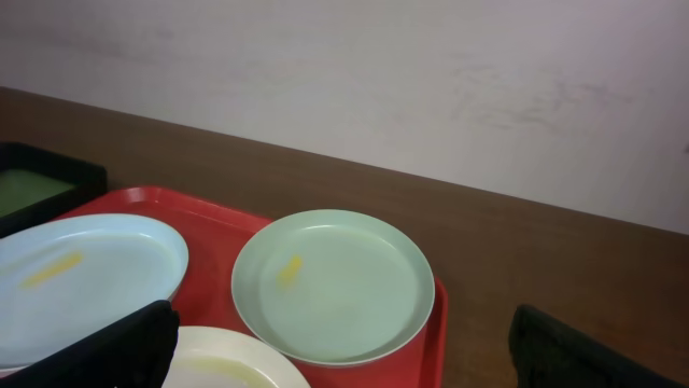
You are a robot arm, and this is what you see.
<question>Which half of the frame is the worse place to drop a tool that must not touch the part of the red tray seen at 216,227, left or right?</question>
<answer>left</answer>
<question>Within the frame, could more equal-width items be lined up side by side to the right of the red tray seen at 216,227 than to its left?</question>
<answer>yes</answer>
